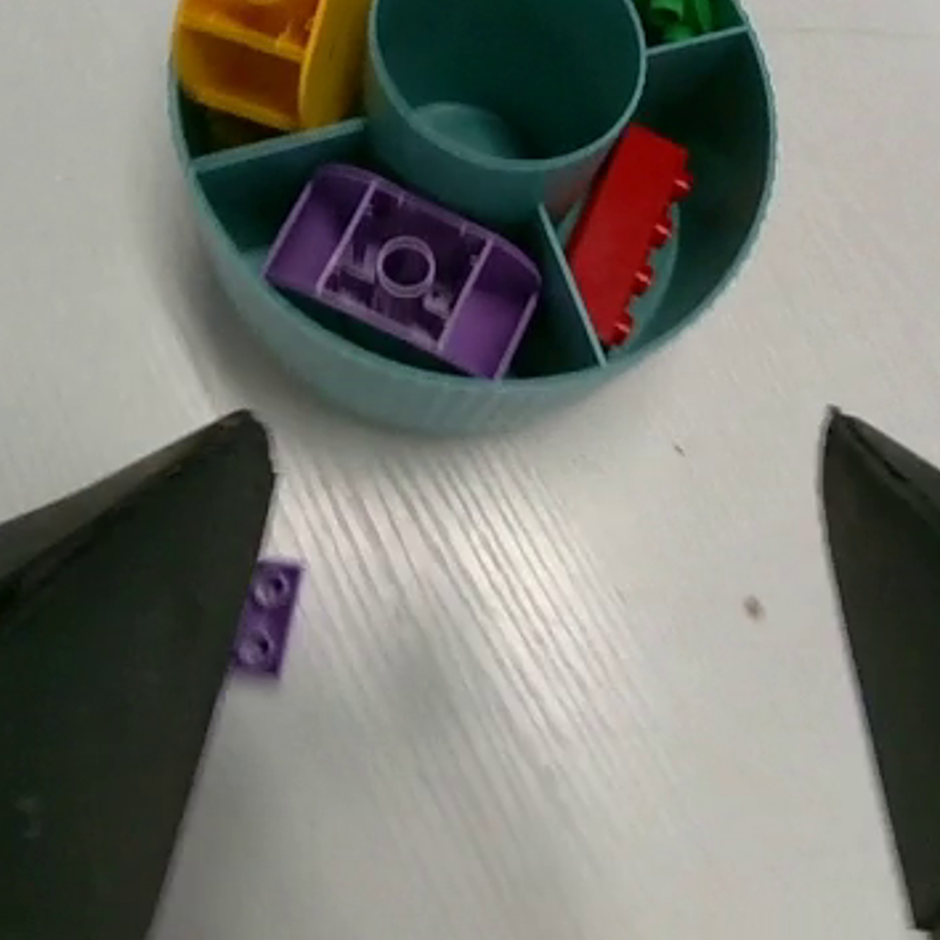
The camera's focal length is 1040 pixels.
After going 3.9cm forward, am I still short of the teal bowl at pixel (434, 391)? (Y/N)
Y
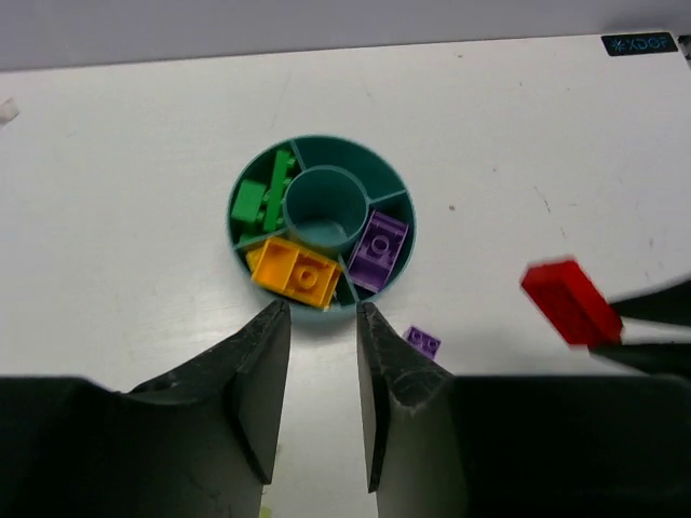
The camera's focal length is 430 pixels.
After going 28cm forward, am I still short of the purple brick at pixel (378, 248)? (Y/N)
N
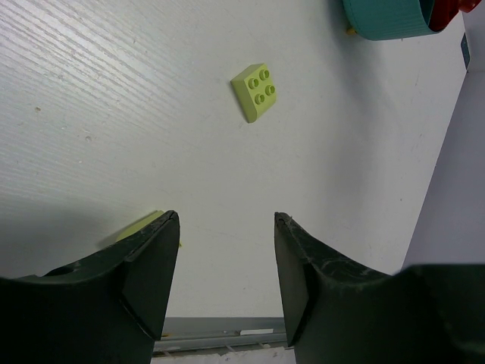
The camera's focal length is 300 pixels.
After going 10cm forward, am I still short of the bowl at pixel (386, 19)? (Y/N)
Y
